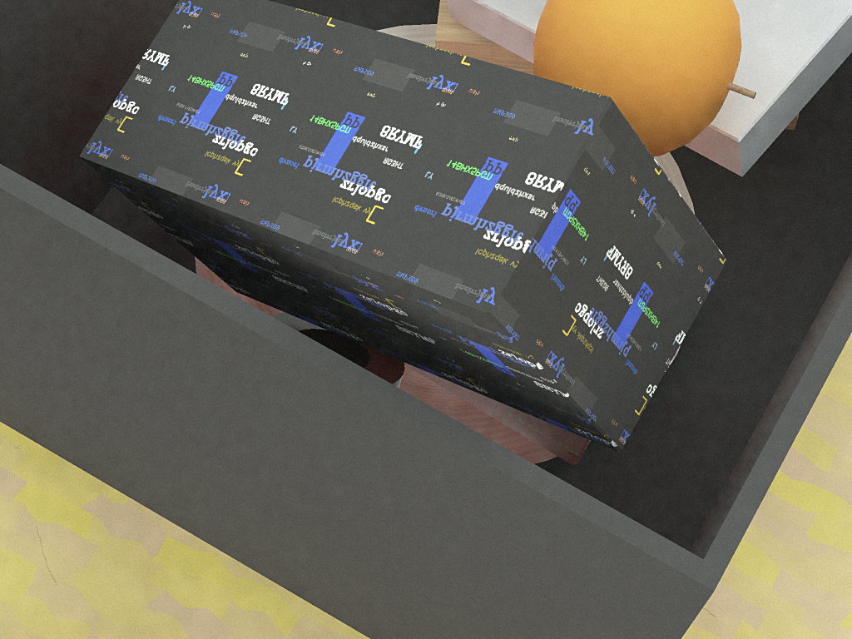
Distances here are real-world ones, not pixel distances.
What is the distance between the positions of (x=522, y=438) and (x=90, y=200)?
0.207 m

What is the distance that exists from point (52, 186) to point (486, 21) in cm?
18.4

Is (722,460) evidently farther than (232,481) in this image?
Yes

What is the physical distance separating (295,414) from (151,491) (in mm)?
165

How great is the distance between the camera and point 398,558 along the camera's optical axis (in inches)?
26.53

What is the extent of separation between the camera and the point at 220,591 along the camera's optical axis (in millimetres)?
771

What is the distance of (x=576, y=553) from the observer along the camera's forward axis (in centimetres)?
58.6

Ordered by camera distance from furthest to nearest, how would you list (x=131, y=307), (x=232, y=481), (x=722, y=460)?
(x=722, y=460)
(x=232, y=481)
(x=131, y=307)

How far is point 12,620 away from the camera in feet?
2.492

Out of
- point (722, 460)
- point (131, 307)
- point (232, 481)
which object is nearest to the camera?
point (131, 307)

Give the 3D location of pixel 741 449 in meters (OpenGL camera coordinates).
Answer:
(0.130, -0.054, -0.812)

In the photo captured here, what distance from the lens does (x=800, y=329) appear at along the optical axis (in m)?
0.839

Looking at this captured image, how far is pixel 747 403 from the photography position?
0.822 metres

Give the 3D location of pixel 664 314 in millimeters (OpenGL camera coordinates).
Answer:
(72, 2, -597)

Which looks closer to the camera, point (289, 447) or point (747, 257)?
point (289, 447)

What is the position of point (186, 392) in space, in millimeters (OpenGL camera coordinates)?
(-79, -24, -651)

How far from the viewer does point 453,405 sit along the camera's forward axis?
0.800 meters

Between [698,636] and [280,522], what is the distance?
18.3 cm

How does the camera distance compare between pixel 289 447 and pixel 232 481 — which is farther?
pixel 232 481

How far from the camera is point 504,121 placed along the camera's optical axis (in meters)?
0.557

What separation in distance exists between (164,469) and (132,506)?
59mm

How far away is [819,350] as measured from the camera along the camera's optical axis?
23.26 inches

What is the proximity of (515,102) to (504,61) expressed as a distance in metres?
0.264
